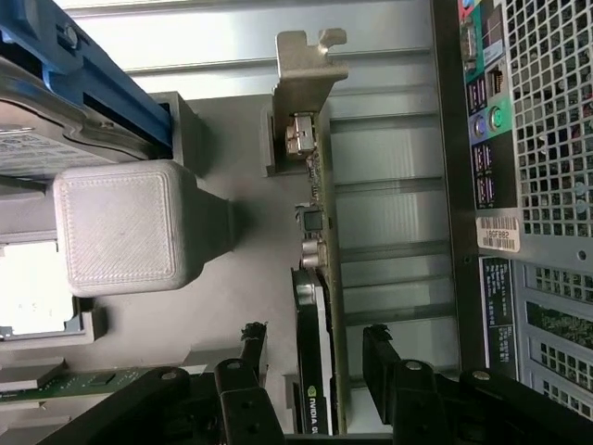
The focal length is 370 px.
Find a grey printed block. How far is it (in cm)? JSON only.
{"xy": [121, 227], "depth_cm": 7.7}
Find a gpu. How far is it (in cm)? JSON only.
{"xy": [320, 269], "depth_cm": 15.1}
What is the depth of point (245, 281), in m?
0.220
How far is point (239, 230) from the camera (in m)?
0.219
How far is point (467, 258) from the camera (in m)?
0.211
